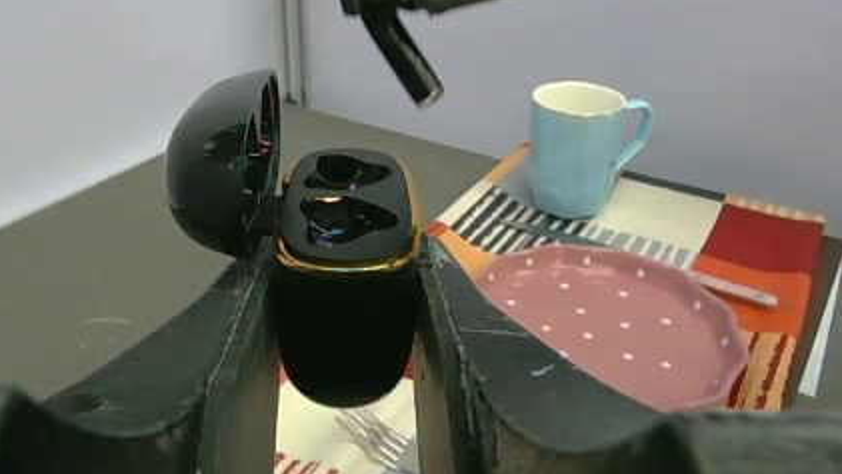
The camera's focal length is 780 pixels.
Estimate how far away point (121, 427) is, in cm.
6.5
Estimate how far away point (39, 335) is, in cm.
59.1
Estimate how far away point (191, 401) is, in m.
0.076
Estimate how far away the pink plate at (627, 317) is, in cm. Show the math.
True size ≈ 18.2 cm
Opposite edges: (518, 254), (735, 378)
Size in the image = √((735 − 518)² + (378 − 254)²) = 250 px
Distance = focal length × true size ÷ size in the image = 780 × 18.2 ÷ 250 = 56.8 cm
